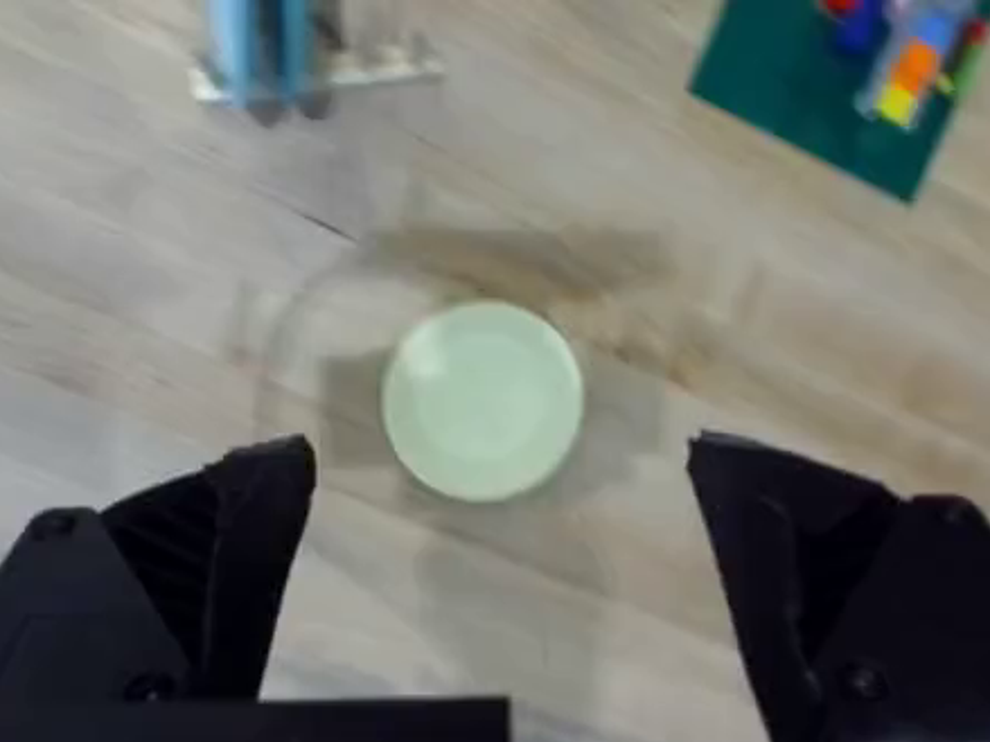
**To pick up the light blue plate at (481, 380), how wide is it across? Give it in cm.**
~11.3cm

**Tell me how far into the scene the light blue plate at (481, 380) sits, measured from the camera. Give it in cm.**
~46.7cm

